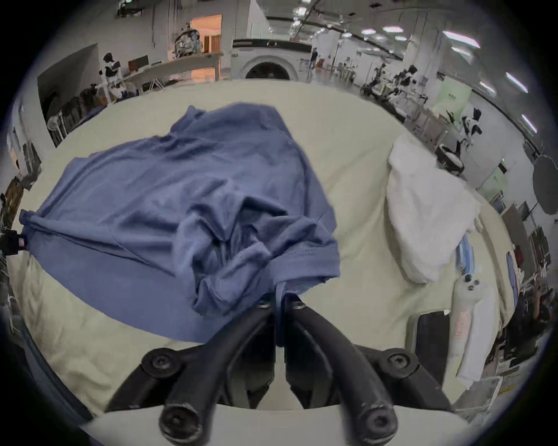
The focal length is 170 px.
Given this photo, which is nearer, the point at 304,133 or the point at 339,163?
the point at 339,163

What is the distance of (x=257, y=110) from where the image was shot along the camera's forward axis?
22.9cm

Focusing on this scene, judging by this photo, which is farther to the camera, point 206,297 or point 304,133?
point 304,133

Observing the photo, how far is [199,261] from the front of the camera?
0.17m

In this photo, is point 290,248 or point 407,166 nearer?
point 290,248

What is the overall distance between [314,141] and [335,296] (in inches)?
9.58

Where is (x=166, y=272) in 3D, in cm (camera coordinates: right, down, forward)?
(-13.8, 6.0, 16.7)

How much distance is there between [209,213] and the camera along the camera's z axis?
7.58 inches

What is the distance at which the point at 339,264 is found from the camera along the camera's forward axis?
0.17m

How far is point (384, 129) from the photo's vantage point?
385 mm

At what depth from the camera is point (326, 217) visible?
0.555ft

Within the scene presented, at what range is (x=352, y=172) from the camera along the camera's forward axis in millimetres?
228

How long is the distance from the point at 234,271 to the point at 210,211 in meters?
0.08

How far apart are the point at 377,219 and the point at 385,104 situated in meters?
4.20

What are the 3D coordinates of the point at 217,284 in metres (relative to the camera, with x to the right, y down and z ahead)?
(-0.064, 0.064, 0.157)

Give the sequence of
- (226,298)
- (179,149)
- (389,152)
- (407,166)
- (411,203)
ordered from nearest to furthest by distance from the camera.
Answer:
(226,298) < (411,203) < (179,149) < (407,166) < (389,152)

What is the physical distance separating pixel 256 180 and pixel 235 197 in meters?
0.06

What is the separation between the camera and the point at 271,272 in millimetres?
159

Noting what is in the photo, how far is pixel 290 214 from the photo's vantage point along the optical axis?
8.45 inches

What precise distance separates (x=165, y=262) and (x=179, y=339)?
94 mm

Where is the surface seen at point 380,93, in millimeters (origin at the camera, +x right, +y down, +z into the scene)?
(3586, -4597, 3902)

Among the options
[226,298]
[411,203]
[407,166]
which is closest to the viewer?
[226,298]

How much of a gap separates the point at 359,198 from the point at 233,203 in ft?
0.54
